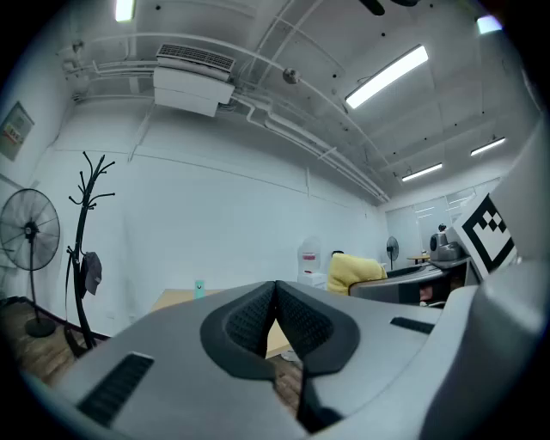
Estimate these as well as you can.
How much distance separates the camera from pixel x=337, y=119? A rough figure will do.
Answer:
About 257 cm from the camera.
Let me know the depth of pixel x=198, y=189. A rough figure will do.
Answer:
147 cm from the camera.
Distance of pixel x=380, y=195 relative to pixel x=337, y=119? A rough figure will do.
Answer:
It's about 317 cm.
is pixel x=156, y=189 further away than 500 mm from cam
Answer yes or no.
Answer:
yes
